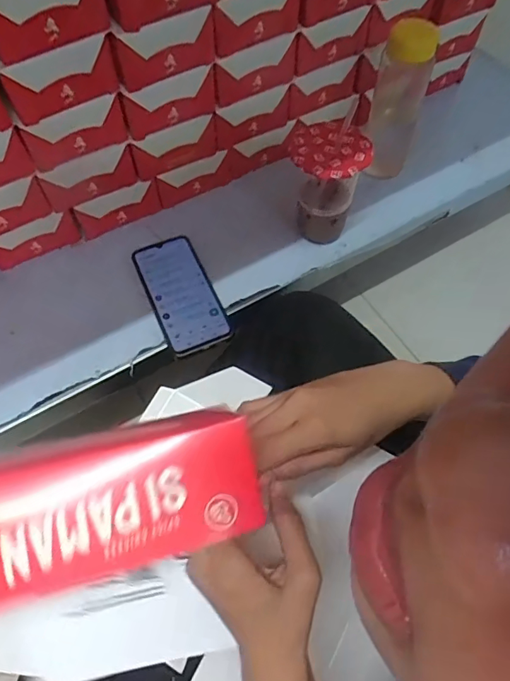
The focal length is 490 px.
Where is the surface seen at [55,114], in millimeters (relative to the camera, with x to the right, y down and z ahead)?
(-208, -235, 513)

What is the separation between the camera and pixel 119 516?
246 mm

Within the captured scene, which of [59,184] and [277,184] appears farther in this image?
[277,184]

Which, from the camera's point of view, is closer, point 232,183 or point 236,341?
point 236,341

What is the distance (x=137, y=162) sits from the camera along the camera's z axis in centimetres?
61.8

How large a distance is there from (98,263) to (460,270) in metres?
0.63

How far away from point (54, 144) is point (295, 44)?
338 mm

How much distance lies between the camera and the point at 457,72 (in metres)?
0.88

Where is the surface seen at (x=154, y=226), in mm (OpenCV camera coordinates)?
(-142, -160, 691)

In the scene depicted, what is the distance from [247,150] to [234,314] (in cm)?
26.0

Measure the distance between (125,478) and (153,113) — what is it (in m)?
0.46

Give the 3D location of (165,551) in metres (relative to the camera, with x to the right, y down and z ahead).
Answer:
(-0.045, 0.106, 0.248)

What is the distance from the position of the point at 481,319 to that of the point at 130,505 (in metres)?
0.91

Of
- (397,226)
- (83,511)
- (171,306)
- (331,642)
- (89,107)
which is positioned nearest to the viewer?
(83,511)

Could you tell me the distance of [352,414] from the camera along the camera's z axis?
13.29 inches

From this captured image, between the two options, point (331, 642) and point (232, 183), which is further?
point (232, 183)

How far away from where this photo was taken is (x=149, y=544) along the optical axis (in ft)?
0.81

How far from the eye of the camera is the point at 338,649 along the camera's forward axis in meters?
0.46

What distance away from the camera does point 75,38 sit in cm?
47.3

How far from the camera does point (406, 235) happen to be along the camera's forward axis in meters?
0.73

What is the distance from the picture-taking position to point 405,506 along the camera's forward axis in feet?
0.32

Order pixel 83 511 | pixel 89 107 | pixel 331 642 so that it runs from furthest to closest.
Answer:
pixel 89 107 > pixel 331 642 > pixel 83 511

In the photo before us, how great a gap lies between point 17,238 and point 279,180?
37.6cm
